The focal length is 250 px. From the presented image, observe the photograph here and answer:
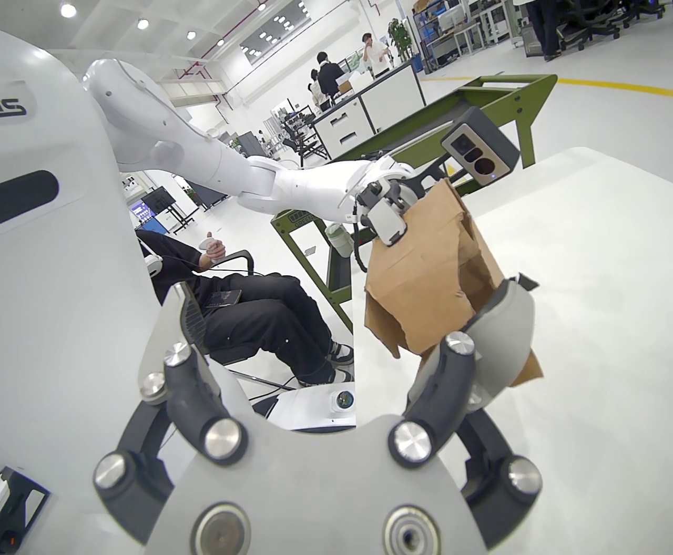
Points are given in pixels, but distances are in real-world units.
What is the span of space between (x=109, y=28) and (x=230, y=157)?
5794 mm

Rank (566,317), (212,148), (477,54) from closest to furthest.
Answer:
(566,317) < (212,148) < (477,54)

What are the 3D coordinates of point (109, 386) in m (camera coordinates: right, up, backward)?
(-0.202, -0.112, -0.229)

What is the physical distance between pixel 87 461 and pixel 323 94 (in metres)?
4.409

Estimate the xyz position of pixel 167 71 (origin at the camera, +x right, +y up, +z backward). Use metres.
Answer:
(-3.293, 4.146, -5.074)

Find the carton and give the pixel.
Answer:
(431, 274)

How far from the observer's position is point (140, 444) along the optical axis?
0.222ft

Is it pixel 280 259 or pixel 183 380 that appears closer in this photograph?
pixel 183 380

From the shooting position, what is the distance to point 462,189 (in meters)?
0.822

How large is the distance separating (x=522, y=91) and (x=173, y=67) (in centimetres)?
706.1

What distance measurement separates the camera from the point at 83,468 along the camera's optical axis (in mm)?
220

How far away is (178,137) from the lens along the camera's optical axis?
37.2cm

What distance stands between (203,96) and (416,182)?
7083 mm

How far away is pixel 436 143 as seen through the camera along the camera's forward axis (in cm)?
57.2

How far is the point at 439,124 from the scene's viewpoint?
29.30 inches

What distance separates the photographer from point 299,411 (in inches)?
27.72

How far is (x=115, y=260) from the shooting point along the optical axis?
24.4 centimetres

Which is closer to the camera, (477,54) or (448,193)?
(448,193)
